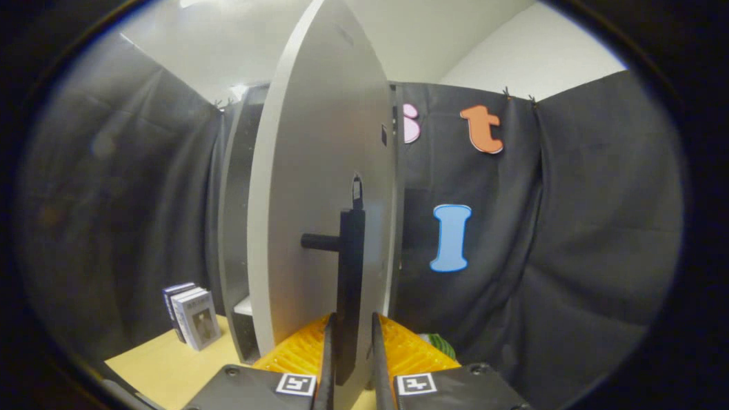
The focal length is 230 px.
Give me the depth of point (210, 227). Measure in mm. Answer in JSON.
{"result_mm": 934}
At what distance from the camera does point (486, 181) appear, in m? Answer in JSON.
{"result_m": 0.845}
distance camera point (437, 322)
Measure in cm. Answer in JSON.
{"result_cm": 82.2}
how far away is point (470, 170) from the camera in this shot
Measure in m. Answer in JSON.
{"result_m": 0.855}
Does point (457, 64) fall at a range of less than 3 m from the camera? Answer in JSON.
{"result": true}
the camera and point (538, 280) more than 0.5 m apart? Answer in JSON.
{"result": true}
